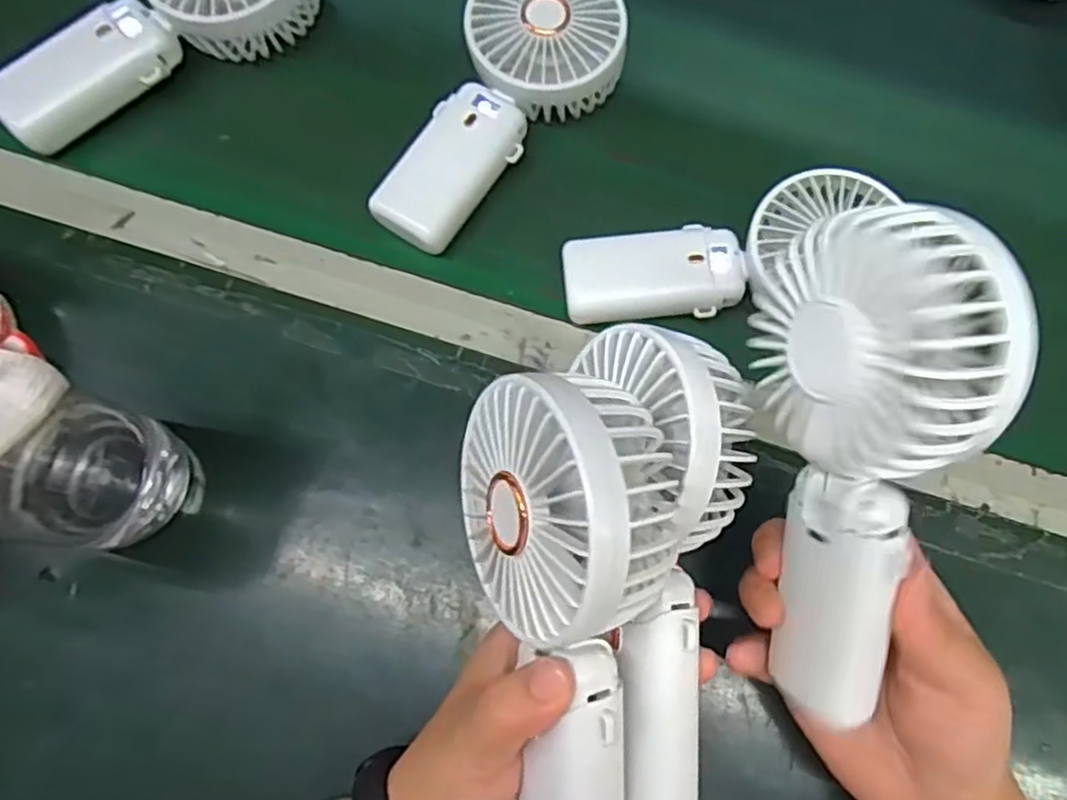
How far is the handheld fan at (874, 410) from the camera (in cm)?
24.6
